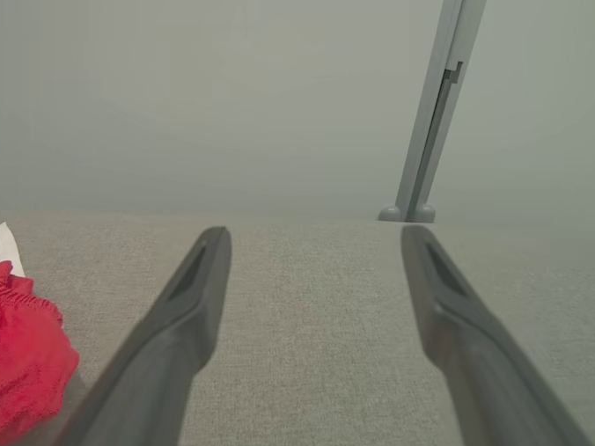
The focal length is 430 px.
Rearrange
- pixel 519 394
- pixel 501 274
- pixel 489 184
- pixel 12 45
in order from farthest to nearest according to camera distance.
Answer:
1. pixel 489 184
2. pixel 12 45
3. pixel 501 274
4. pixel 519 394

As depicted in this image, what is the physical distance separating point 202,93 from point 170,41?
0.270 feet

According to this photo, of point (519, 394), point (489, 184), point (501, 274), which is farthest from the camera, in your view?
point (489, 184)

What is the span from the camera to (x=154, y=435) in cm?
6.5

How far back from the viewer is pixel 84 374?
0.250m

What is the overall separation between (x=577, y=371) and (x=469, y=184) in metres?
0.539

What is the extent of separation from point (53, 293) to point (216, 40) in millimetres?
433

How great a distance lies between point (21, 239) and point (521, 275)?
0.441 metres

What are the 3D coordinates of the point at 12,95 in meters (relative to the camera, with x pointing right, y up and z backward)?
(-0.397, 0.179, -0.612)

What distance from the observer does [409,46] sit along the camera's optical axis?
64.3cm

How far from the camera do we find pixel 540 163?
773mm

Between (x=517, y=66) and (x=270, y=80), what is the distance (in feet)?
1.338

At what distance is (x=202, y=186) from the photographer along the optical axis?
0.715 m

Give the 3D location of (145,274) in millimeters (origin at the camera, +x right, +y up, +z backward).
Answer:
(-115, -39, -338)

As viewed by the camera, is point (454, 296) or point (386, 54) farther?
point (386, 54)

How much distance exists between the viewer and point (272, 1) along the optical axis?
1.941ft

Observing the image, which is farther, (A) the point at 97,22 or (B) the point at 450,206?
(B) the point at 450,206

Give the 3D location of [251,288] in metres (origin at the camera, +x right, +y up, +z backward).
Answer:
(-0.035, -0.050, -0.334)

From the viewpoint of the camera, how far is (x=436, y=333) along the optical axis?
0.267 feet

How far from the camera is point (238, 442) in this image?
227 mm

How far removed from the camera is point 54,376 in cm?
20.8

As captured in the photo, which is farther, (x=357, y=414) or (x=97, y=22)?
(x=97, y=22)

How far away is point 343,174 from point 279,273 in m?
0.409
